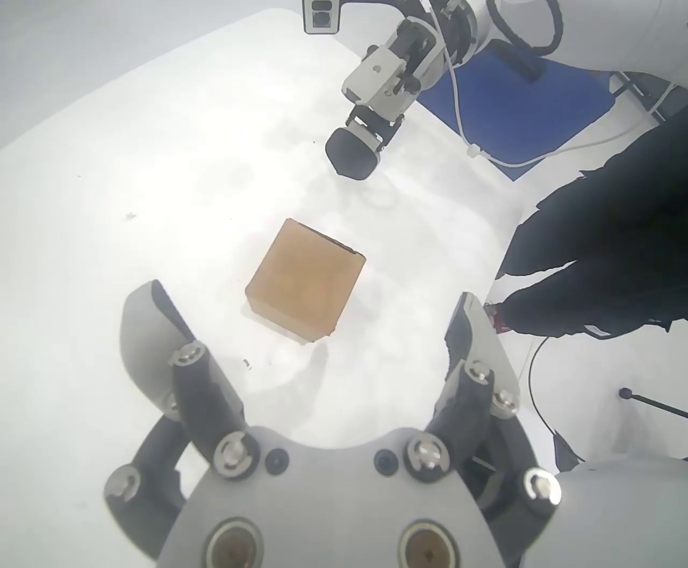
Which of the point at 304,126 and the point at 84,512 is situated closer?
the point at 84,512

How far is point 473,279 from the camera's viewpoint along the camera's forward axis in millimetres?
372

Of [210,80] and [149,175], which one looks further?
[210,80]

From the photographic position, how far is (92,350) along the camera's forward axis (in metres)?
0.23

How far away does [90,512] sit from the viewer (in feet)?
0.64

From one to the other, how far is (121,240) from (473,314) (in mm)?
333

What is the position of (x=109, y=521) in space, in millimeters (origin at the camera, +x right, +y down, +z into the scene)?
(-194, 205, 197)

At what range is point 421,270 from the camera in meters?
0.35

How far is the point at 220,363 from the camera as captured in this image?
0.26 m

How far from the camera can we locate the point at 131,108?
0.31m

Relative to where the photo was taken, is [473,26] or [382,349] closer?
[473,26]

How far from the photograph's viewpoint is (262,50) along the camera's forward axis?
39.9 centimetres

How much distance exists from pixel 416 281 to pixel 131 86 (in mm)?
469

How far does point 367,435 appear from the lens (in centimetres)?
27.4

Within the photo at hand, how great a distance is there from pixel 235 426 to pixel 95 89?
48.1 cm

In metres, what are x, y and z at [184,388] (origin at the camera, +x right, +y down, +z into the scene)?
(-0.041, 0.028, 0.068)

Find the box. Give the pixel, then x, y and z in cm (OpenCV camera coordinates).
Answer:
(303, 280), at (-2.6, -0.3, 22.3)

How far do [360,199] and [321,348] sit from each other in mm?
210
